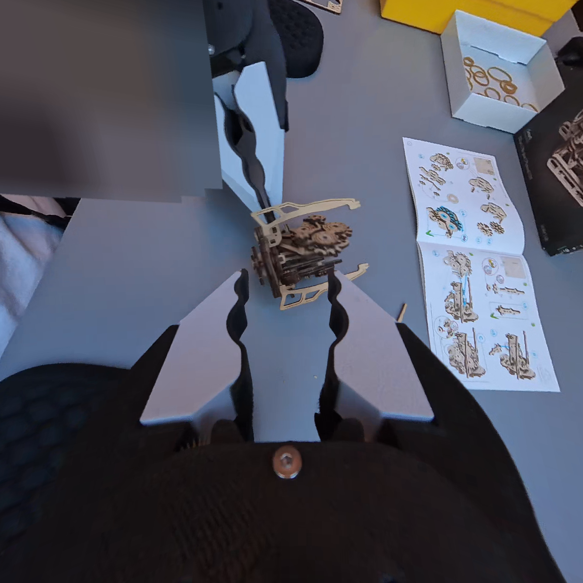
- foreground pick, the black product box located at (555, 176) vs the model located at (303, 246): The model.
- range to the surface at (393, 397): 0.07 m.
- the open instruction booklet located at (473, 268) depth value: 0.27 m.
- the model located at (303, 246) to the open instruction booklet located at (473, 268) straight line: 0.21 m.
- depth reading for the surface at (407, 7): 0.38 m.
